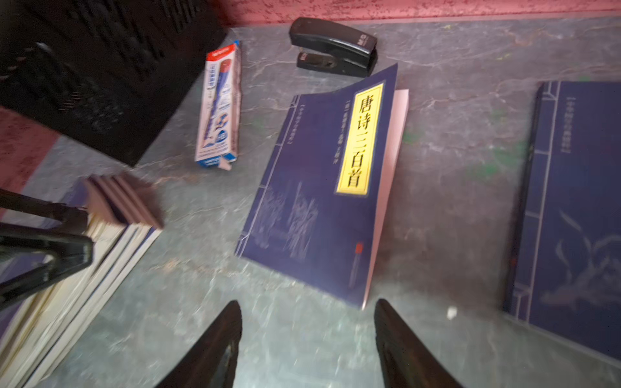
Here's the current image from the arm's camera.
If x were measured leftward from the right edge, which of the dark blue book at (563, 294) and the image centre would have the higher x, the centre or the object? the centre
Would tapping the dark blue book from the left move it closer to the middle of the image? no
